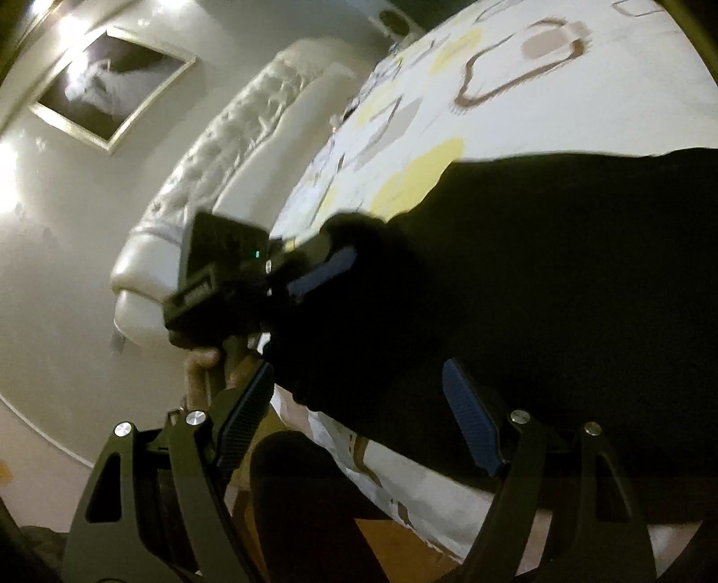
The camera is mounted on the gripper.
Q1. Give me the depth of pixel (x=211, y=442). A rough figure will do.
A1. 7 centimeters from the camera.

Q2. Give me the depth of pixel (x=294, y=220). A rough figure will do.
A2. 84 centimeters from the camera.

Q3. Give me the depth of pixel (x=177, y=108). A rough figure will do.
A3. 108 centimeters from the camera.

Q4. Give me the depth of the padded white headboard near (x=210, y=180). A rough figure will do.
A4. 99 centimeters from the camera.

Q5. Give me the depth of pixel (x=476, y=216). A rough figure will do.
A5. 19 centimeters from the camera.

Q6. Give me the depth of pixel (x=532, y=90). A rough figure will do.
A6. 21 centimeters from the camera.

